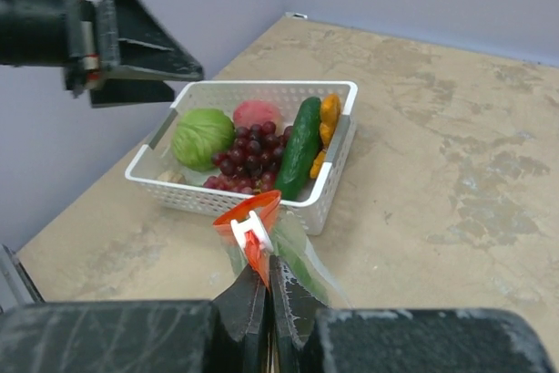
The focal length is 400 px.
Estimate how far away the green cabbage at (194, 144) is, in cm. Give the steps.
Real span ≈ 9.7 cm
Edge pixels: (180, 162), (221, 112)
Apparent span = √((221 − 180)² + (162 − 112)²) = 65 px
Depth = focal length × real span ÷ apparent span = 400 × 9.7 ÷ 65 = 59.7 cm
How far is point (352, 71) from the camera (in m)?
0.693
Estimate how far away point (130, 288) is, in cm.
53.7
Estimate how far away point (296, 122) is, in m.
0.518
